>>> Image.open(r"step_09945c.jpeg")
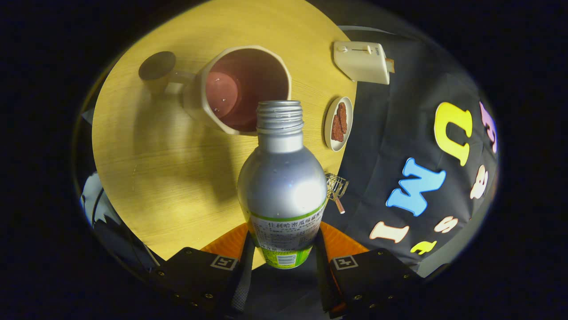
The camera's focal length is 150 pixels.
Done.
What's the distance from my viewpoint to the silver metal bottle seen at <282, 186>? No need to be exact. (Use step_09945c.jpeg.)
73 millimeters
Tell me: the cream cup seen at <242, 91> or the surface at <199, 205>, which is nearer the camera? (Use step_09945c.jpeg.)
The cream cup seen at <242, 91>
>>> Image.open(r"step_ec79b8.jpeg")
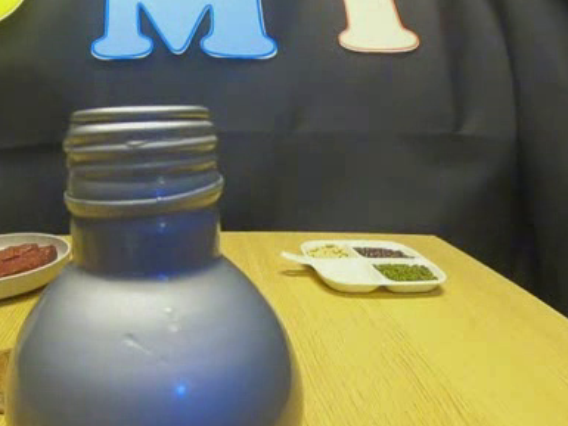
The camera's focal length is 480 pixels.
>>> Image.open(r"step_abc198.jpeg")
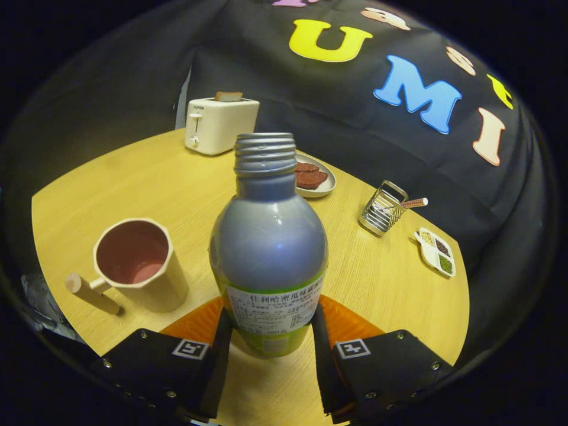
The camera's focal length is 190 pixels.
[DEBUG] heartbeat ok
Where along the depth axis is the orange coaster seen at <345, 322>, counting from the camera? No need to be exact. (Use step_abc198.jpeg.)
92 millimeters
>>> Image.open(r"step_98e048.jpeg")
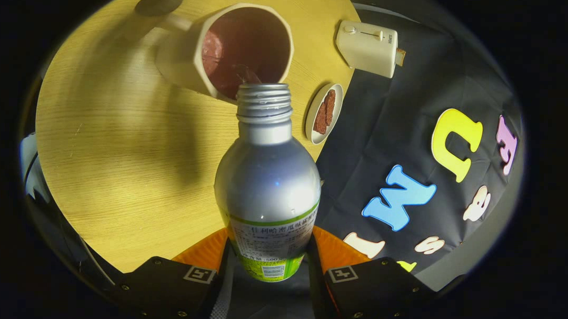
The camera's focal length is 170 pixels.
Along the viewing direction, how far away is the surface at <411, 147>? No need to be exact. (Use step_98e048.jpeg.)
573 millimeters
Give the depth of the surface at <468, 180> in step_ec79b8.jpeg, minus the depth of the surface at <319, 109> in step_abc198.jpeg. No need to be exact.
202 millimeters
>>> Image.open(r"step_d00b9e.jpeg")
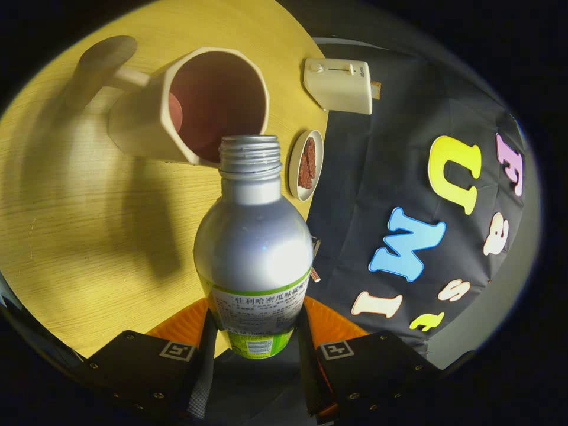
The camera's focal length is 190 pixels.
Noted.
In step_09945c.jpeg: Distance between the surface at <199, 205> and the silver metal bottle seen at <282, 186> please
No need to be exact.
211 millimeters
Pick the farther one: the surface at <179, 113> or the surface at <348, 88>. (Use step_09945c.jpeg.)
The surface at <348, 88>
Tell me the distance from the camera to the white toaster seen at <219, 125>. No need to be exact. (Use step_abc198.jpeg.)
398 millimeters
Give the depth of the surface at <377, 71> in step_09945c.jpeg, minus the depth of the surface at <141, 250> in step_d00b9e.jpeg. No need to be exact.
103 millimeters
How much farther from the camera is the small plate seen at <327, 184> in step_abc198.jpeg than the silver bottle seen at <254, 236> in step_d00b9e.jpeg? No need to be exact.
380 millimeters
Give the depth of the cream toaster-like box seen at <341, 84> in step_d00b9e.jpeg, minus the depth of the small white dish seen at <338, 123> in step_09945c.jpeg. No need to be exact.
-119 millimeters
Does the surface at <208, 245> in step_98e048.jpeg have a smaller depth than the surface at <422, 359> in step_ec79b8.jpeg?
Yep
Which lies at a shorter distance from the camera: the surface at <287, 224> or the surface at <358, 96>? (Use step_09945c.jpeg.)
The surface at <287, 224>
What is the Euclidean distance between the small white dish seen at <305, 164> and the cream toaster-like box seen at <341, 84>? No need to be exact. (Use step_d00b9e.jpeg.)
253 millimeters
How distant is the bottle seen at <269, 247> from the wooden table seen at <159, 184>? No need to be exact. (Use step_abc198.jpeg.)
385 millimeters
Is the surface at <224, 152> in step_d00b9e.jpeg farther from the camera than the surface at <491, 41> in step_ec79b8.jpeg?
Nope
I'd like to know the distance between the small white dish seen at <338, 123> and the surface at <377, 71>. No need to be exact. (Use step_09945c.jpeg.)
242 millimeters
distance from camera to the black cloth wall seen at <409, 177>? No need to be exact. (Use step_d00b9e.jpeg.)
612 millimeters
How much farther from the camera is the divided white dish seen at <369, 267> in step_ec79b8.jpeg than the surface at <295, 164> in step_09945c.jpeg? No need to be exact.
435 millimeters
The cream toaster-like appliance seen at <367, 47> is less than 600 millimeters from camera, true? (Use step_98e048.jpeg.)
Yep
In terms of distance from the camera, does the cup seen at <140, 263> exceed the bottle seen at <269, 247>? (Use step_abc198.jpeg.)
Yep
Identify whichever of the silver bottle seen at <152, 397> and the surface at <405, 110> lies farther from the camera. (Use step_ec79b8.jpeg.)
The surface at <405, 110>
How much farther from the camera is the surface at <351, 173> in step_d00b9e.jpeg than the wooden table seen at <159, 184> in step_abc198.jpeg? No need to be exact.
351 millimeters
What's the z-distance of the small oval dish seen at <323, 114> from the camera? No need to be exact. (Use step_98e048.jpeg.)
469 millimeters
